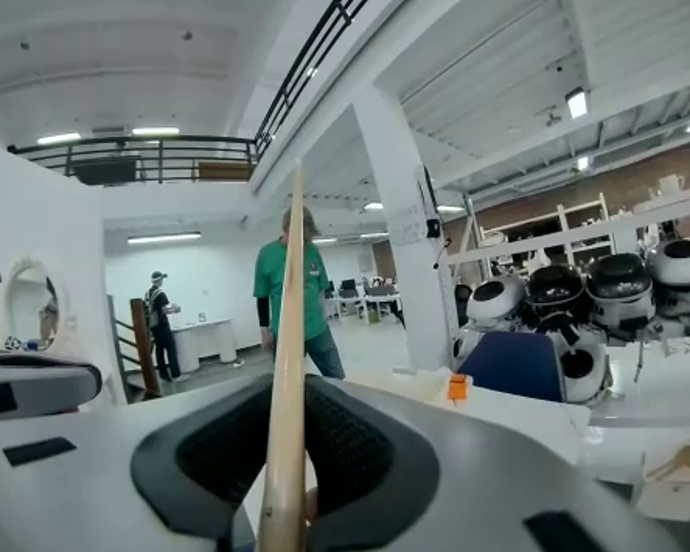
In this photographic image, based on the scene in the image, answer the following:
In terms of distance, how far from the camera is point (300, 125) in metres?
1.927

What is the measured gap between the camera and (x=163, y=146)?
2687 mm

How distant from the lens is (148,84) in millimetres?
2742

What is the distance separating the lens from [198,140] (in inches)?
107.73

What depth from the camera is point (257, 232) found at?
4372 mm

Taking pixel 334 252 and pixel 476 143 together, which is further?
pixel 334 252

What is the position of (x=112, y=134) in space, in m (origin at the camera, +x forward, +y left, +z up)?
(3.219, 5.267, 3.310)

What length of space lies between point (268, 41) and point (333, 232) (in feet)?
12.811

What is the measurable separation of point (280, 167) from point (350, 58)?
4.718ft

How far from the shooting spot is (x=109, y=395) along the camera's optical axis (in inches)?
36.12

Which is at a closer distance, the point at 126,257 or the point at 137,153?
the point at 137,153

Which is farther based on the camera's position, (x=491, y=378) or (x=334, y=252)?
(x=334, y=252)

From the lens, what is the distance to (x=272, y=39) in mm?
2181

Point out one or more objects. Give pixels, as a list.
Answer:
- hanger [288, 367]

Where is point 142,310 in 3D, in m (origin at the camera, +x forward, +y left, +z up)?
(2.064, 2.279, -0.445)

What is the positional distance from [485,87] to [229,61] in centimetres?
440.7

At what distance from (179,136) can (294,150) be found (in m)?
2.152

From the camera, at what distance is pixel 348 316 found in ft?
23.167
